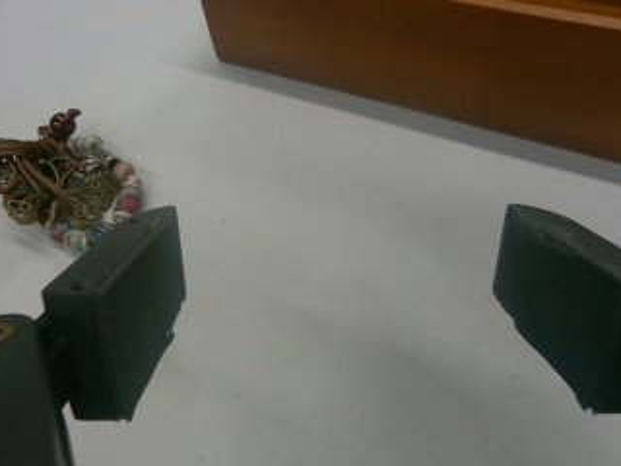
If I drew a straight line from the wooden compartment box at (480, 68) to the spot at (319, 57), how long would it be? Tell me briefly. 70mm or so.
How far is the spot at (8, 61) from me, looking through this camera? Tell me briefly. Estimated at 232mm.
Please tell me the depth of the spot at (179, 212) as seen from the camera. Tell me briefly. Estimated at 166mm.
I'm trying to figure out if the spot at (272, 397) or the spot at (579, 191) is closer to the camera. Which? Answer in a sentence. I'd say the spot at (272, 397).
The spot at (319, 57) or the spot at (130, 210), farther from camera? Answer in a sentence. The spot at (319, 57) is further.
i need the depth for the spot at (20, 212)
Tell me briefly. Depth: 151mm.
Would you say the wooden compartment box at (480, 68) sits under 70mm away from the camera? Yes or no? no
